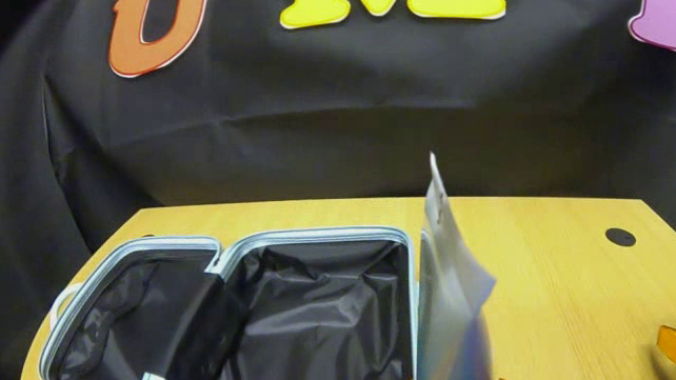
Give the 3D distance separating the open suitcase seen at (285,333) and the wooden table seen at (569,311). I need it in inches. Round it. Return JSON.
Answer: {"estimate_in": 13}
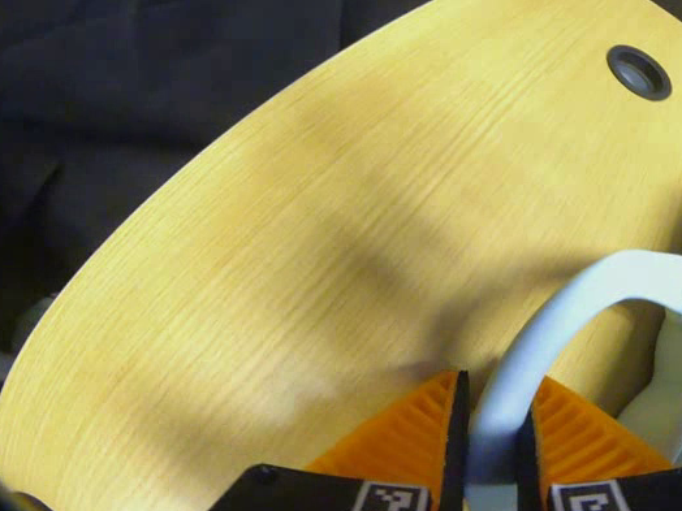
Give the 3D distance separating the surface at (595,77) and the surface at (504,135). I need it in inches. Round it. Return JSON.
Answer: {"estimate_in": 3}
